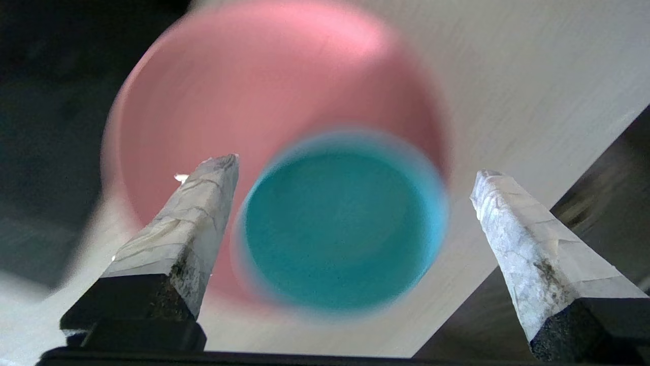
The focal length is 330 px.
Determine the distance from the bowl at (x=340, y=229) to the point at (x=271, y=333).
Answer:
about 4.6 in
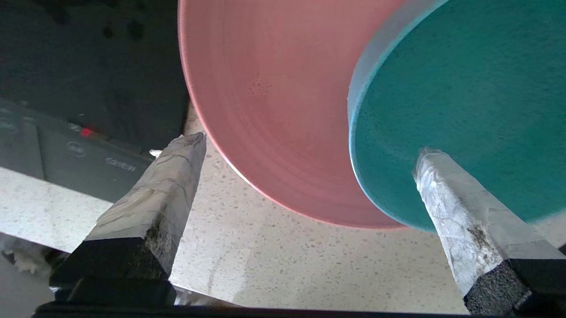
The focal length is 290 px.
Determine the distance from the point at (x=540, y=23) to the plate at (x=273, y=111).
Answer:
about 5.2 in
